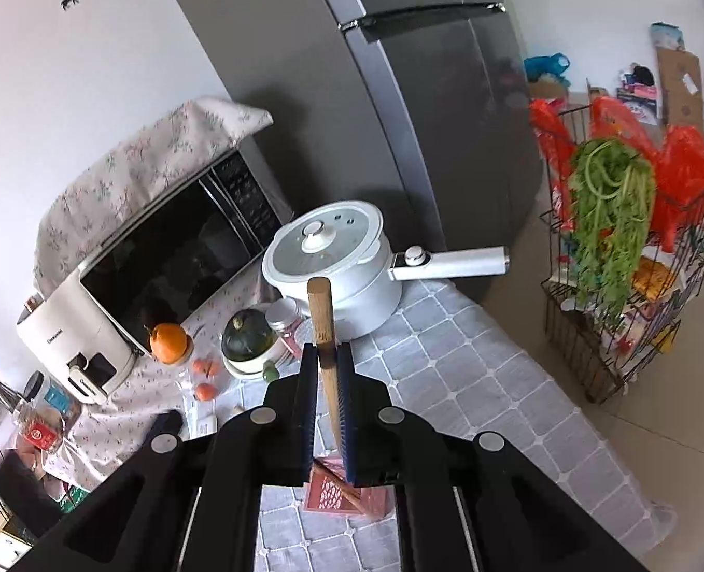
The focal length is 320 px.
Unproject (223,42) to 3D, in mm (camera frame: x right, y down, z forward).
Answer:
(-326, -645, 610)

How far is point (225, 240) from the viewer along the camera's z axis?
65.2 centimetres

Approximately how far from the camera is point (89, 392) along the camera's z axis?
19.62 inches

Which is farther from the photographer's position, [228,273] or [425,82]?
[228,273]

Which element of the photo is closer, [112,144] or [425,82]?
[425,82]

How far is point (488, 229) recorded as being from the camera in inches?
32.11

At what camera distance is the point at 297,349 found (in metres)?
0.523

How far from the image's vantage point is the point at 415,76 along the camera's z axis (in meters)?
0.476

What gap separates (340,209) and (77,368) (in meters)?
0.662

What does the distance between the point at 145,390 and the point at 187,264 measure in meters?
0.351

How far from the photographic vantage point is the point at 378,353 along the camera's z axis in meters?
0.555

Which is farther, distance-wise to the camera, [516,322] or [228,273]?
[516,322]

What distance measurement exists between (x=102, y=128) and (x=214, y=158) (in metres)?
0.424

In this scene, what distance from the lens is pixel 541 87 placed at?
1655 millimetres

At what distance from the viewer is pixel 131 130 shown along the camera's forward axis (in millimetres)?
650

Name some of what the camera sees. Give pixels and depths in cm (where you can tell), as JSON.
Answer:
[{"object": "pink basket", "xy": [328, 496], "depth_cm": 33.2}, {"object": "wooden utensil handle", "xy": [320, 317]}, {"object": "grey fridge", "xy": [411, 89], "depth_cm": 47.8}, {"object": "white pot", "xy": [333, 255], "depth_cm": 51.1}]

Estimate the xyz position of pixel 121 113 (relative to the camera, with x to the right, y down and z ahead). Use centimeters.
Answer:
(-62.8, -47.5, 61.0)

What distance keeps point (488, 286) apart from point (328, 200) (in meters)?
0.547
